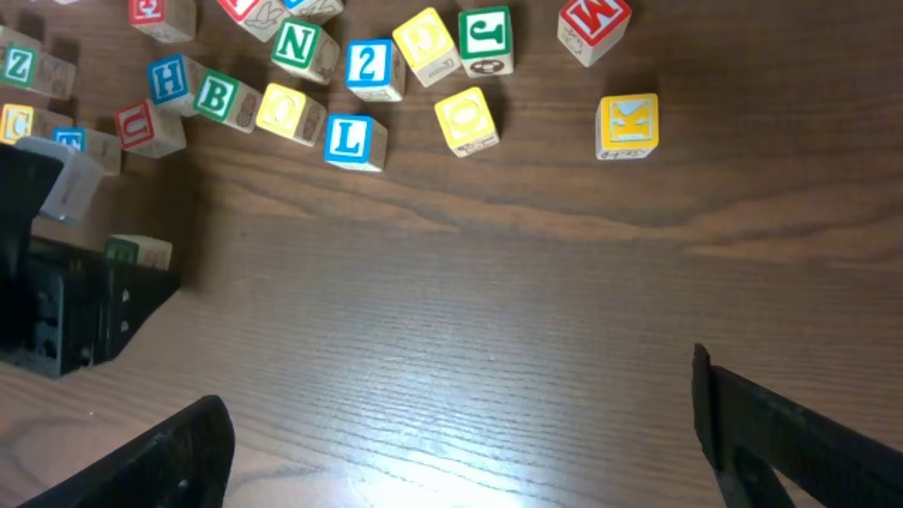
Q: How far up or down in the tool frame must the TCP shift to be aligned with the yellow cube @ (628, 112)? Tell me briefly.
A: Move the gripper 1.4 in up.
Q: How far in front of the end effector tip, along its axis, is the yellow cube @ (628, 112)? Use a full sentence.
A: Projected onto the approach axis, the distance from the fingertips to the yellow cube @ (628, 112) comes to 7.5 in.
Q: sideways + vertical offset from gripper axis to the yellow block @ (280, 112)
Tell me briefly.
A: Go 4.4 in to the left and 1.2 in up.
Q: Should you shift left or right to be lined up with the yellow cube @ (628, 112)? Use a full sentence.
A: To line up with the yellow cube @ (628, 112), the gripper must shift right.
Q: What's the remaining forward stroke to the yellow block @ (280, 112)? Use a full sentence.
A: Moving straight along its axis, the tool tip reaches the level of the yellow block @ (280, 112) after 9.3 in.
